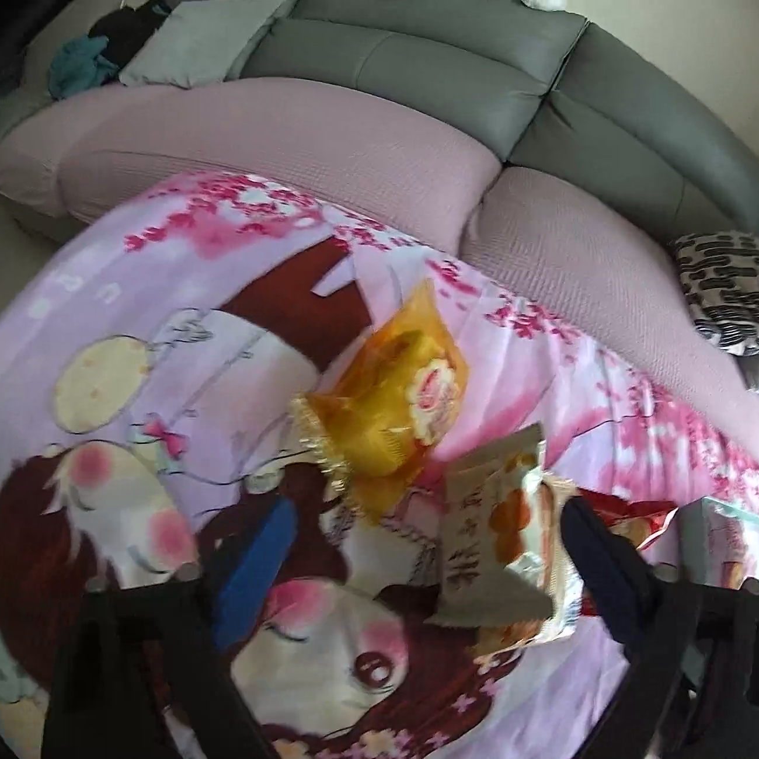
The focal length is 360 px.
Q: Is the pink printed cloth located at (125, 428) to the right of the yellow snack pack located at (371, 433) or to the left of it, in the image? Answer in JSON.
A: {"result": "left"}
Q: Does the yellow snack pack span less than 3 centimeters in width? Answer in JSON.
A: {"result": false}
